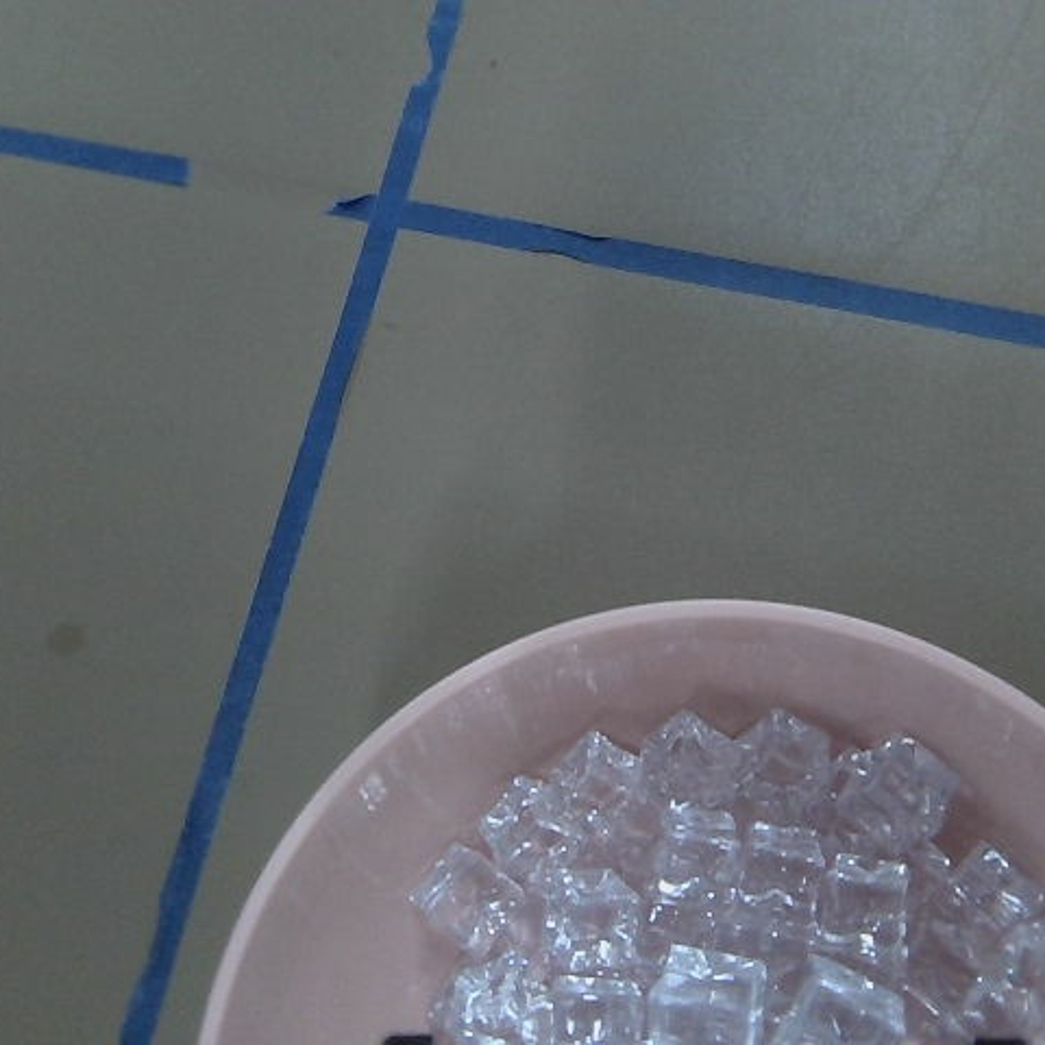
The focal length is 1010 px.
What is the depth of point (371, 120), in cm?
33.5
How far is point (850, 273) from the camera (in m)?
0.310
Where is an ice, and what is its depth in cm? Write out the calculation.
Location: (706, 996)
Endpoints: (649, 994), (763, 994)
Size in pixels = 763 − 649 = 114 px
Physical size ≈ 2.6 cm
Depth = focal length × physical size ÷ size in pixels = 1010 × 2.6 ÷ 114 = 23.0 cm
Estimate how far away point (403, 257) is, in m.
0.325
